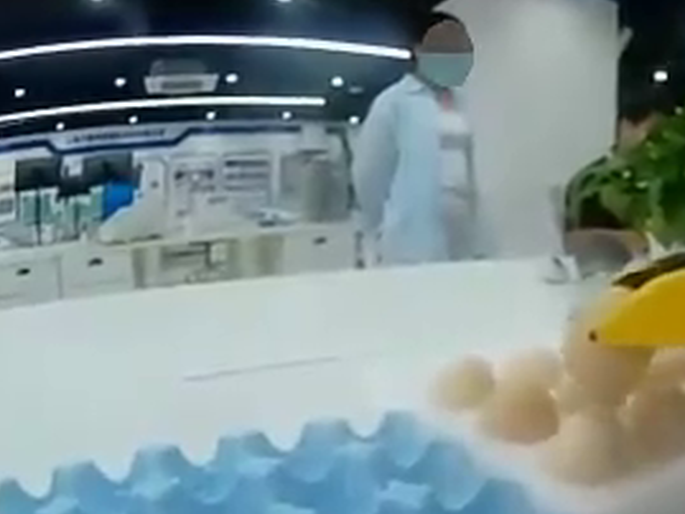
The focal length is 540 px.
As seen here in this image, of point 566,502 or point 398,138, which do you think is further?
point 398,138

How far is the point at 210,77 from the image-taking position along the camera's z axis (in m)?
6.191

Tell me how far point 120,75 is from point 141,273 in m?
4.279

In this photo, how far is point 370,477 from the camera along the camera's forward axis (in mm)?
220

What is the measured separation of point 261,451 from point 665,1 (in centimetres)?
454.4

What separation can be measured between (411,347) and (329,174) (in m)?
3.131

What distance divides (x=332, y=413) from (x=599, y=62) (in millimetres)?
4009

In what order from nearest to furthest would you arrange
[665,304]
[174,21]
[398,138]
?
1. [665,304]
2. [398,138]
3. [174,21]

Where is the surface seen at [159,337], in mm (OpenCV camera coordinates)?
(-238, 91, 655)

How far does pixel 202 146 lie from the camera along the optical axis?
6.279 metres

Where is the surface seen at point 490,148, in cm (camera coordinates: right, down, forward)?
(94.3, -72.7, 343.0)

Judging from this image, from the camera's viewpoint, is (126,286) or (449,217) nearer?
(449,217)

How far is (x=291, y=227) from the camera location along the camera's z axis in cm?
305.0

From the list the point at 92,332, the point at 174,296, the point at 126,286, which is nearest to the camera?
the point at 92,332

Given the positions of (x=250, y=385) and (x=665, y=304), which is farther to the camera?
(x=250, y=385)

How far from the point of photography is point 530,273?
1064 mm

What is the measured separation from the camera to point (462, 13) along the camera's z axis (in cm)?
371.6

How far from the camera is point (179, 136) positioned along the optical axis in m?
6.210

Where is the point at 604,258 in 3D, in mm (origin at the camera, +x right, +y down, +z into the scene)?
(498, -4, 945)

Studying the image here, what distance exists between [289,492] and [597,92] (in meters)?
4.049

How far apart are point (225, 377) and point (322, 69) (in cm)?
576.7

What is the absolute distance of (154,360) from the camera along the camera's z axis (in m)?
0.551

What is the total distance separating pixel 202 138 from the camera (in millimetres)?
6263
